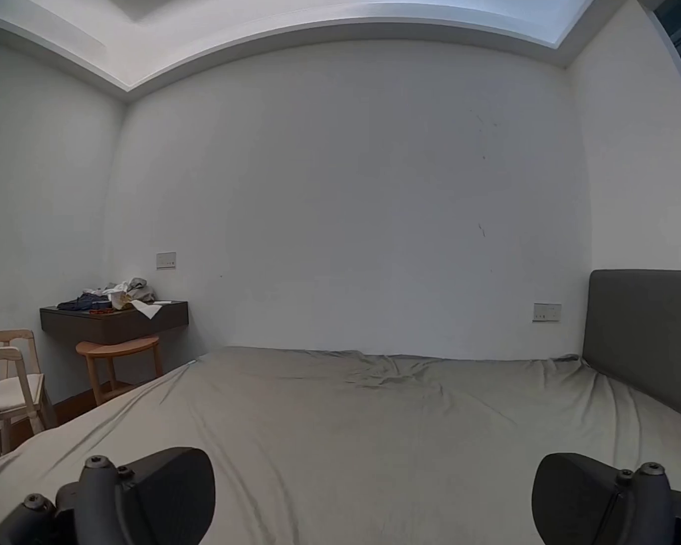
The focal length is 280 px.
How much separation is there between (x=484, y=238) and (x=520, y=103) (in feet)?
2.869

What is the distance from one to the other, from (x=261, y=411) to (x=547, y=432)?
83.5cm

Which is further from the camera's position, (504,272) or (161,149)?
(161,149)

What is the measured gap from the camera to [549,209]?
1190 millimetres

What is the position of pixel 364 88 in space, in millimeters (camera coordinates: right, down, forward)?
(104, -1041, 1398)

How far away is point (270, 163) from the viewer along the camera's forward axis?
148.2cm

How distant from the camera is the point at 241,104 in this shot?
1.535 m

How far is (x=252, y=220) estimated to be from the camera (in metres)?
1.493

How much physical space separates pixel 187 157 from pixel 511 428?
212.6 centimetres

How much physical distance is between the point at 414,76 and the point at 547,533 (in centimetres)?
180.5

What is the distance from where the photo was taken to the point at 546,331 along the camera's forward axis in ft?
3.873

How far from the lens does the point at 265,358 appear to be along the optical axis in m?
1.298

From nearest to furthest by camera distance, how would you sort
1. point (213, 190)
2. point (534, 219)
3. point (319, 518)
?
point (319, 518) → point (534, 219) → point (213, 190)

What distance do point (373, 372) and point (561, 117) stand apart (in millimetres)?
1769

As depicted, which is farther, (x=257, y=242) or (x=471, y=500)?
(x=257, y=242)

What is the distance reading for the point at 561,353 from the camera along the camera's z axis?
115.2 cm

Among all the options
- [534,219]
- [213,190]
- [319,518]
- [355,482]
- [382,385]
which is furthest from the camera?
[213,190]

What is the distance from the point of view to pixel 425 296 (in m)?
1.316

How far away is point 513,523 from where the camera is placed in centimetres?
28.1

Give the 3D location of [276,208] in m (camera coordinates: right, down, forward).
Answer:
(-0.338, -0.342, 1.467)

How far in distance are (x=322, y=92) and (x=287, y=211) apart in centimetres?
73.3

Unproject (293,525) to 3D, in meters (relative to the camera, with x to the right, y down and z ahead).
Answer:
(-0.094, 0.408, 0.335)

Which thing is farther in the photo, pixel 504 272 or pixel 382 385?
pixel 504 272
